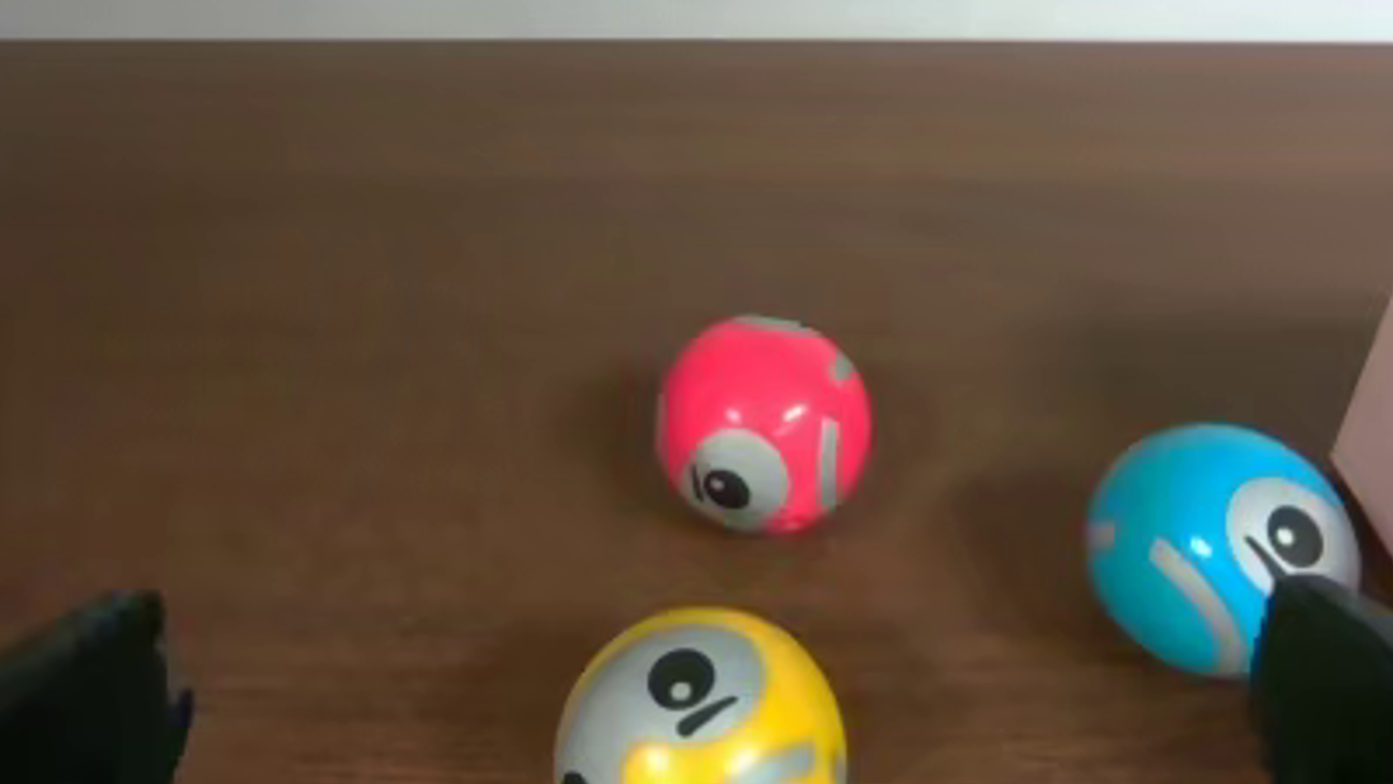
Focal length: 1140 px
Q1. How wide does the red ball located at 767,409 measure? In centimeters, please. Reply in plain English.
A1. Something like 5.5 cm.

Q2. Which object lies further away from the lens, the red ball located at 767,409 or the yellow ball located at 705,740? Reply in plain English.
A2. Probably the red ball.

